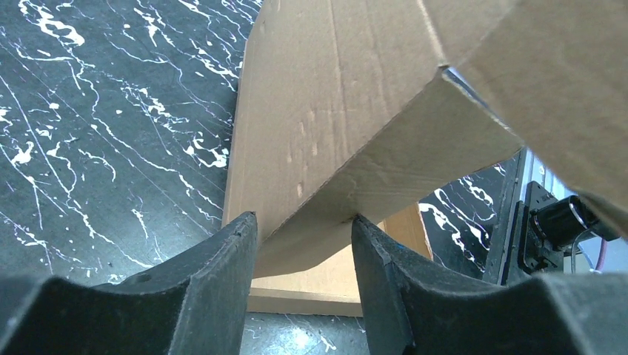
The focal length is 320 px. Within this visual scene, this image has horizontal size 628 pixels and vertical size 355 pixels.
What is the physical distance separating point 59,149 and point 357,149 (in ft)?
0.882

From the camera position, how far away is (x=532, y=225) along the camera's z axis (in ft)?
1.556

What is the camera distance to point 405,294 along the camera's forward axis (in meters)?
0.070

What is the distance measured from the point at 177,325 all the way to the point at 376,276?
0.057 meters

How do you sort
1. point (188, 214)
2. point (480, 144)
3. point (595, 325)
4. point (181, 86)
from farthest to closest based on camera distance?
1. point (181, 86)
2. point (188, 214)
3. point (480, 144)
4. point (595, 325)

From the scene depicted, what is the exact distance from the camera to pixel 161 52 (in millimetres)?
356

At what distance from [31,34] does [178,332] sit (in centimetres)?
37.8

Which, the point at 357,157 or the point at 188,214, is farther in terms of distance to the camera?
the point at 188,214

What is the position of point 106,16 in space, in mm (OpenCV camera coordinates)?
(-224, -182, 350)

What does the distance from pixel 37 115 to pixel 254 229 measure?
250mm

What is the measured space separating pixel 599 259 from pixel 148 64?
704 mm

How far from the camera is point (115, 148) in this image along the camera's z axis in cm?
27.9

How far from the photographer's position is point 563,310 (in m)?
0.031

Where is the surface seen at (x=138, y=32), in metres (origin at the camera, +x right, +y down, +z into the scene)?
(-0.191, -0.167, 0.358)

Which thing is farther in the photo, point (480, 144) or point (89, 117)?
point (89, 117)

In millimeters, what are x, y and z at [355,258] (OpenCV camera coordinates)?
(20, 33, 134)

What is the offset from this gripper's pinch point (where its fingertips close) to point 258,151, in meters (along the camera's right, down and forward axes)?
(-0.029, -0.036, 0.052)

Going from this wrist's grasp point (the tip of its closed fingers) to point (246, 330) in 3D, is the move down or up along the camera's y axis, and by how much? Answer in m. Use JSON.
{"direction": "down", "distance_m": 0.099}

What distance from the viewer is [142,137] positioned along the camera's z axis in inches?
11.60

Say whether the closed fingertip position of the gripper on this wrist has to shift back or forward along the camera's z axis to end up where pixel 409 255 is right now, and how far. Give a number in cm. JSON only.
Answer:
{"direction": "back", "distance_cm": 5.7}

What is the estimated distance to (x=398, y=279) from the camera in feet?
0.251

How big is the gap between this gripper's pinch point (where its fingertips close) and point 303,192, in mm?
21

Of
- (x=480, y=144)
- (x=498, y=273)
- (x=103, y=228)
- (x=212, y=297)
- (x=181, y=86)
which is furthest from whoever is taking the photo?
(x=498, y=273)

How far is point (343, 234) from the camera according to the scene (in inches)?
6.39

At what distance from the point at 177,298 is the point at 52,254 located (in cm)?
22.5

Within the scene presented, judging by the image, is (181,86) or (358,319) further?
(181,86)

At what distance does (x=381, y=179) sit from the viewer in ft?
0.389
